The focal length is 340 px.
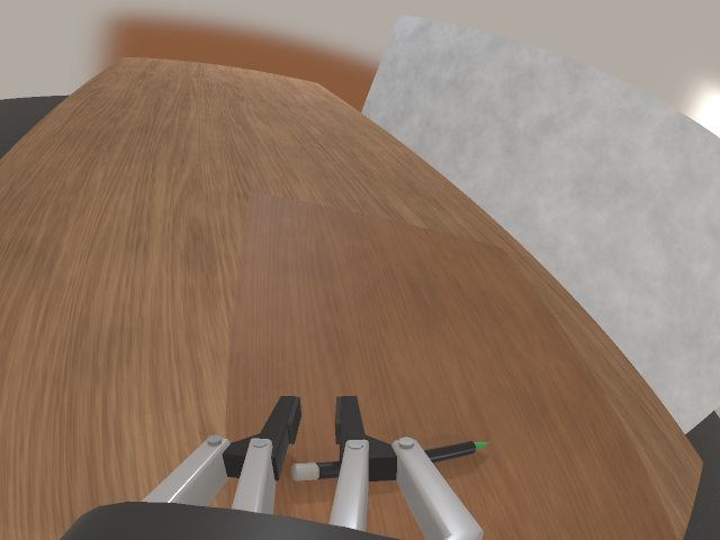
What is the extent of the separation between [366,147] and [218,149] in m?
0.25

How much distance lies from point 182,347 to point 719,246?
627 mm

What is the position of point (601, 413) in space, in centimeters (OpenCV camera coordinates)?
(19.1, 11.3, 20.8)

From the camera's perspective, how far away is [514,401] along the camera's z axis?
0.19 metres

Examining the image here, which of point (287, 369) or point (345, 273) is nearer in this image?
point (287, 369)

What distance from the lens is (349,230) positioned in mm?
288

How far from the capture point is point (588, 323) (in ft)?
1.05

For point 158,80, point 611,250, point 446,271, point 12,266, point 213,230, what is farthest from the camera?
point 158,80

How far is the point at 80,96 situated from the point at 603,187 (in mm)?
855

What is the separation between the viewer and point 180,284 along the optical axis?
17.7cm

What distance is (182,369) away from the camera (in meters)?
0.14

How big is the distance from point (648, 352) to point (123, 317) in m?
0.64

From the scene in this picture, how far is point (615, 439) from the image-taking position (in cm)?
19.0

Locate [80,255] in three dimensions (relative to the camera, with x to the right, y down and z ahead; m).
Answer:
(-0.169, -0.008, 0.159)

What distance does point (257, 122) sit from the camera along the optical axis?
44.9 centimetres

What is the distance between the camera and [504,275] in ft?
1.08

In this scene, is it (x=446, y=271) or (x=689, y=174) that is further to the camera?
(x=689, y=174)

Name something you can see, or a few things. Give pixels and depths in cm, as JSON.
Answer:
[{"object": "pen", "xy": [333, 467], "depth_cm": 12.2}]
